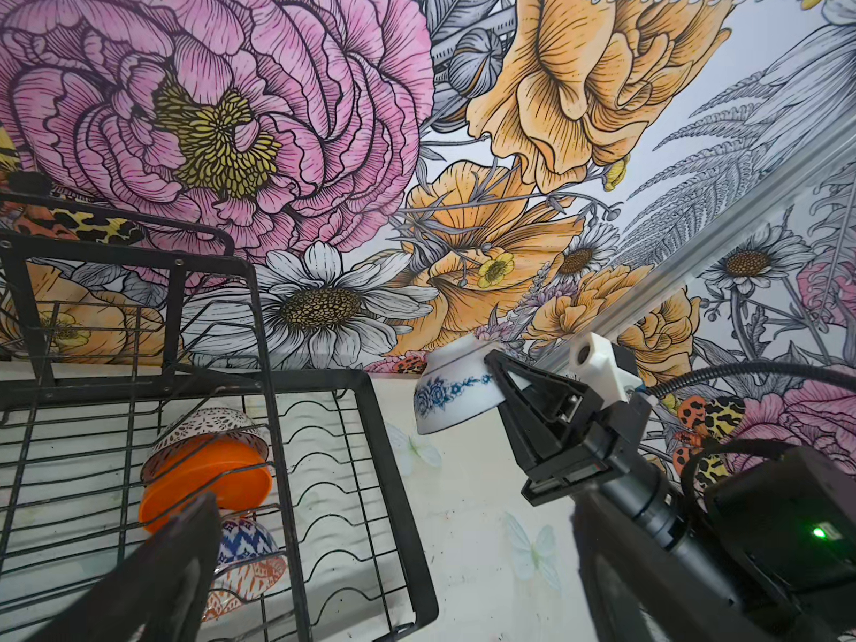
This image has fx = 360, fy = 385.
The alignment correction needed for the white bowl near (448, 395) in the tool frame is 0.042 m right and 0.099 m down.
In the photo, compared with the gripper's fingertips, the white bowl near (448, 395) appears higher.
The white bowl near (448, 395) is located 0.198 m from the end effector's fingertips.
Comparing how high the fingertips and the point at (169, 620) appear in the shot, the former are higher.
